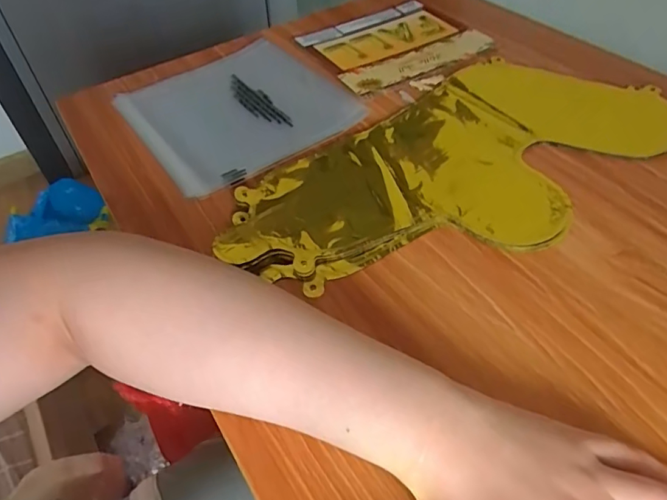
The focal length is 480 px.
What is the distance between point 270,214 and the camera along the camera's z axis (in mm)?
395

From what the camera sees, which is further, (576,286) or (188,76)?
(188,76)

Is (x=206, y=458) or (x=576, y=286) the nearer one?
(x=576, y=286)

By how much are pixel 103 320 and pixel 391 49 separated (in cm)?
45.4

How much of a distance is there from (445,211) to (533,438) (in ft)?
0.649

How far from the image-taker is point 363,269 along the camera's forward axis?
360mm

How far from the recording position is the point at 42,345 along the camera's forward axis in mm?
264

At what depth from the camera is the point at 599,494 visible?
0.762ft

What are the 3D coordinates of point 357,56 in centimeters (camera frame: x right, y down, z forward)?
(2.7, -22.2, 55.4)

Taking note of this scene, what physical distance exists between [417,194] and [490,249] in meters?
0.074

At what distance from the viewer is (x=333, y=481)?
26.6cm

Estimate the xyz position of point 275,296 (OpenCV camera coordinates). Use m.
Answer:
(-0.034, 0.027, 0.280)

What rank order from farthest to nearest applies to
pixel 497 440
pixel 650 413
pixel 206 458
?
pixel 206 458 > pixel 650 413 > pixel 497 440

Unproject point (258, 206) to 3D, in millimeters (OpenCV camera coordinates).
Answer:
(-61, -36, 389)

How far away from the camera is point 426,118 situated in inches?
18.68

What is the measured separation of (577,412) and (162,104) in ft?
1.544

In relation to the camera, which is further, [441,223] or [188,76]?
[188,76]

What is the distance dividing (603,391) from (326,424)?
0.562ft

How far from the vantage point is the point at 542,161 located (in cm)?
43.2

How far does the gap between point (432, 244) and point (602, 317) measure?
121 millimetres

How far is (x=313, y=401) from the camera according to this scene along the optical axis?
0.243m

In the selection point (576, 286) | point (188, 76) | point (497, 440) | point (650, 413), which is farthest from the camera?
point (188, 76)

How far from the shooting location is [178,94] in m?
0.512
